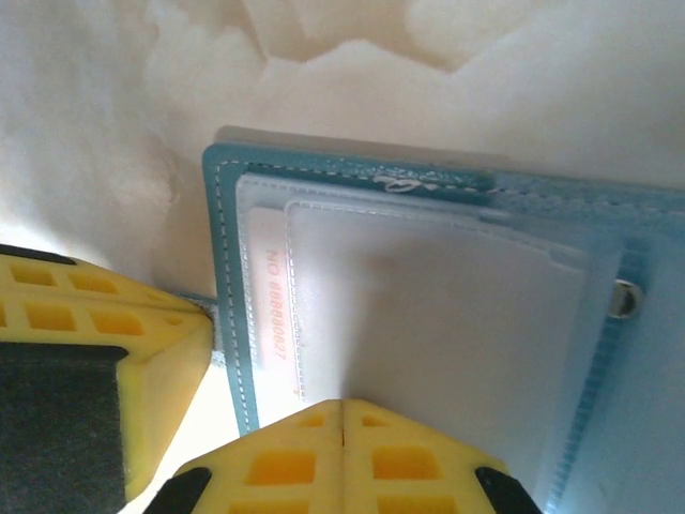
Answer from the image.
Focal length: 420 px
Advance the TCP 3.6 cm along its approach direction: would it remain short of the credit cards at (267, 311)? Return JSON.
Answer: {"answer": false}
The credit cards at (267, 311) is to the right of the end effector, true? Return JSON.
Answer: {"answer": false}
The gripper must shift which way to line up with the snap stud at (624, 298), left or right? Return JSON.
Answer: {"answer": "right"}
